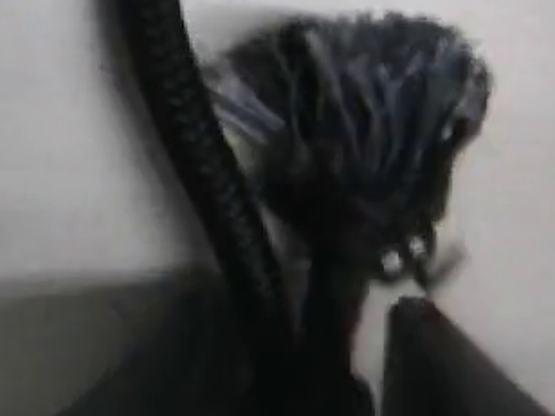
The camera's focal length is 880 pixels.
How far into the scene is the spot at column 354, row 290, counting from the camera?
4.7 inches.

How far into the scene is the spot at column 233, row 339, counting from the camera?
4.8 inches.

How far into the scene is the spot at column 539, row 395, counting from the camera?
6.4 inches.

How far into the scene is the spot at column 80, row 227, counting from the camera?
4.6 inches.

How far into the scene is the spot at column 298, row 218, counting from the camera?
4.6 inches.

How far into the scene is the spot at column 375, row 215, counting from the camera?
4.5 inches.

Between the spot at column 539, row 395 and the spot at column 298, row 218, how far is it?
2.8 inches.

